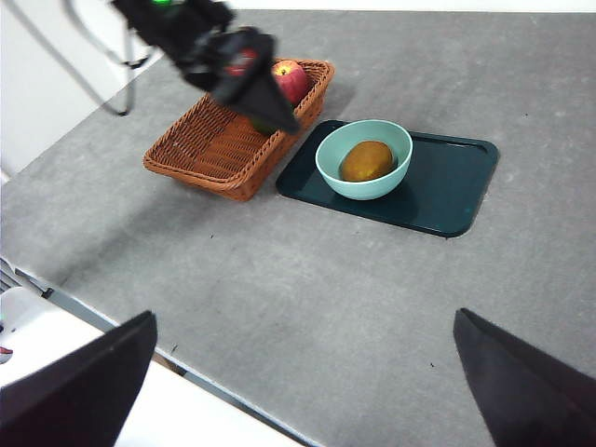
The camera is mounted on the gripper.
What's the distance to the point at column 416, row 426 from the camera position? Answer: 363 mm
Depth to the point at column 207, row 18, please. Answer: 375 mm
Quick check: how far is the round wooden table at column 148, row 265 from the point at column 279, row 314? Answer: I can't spot any round wooden table.
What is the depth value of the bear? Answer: No bear in view, so I can't say.
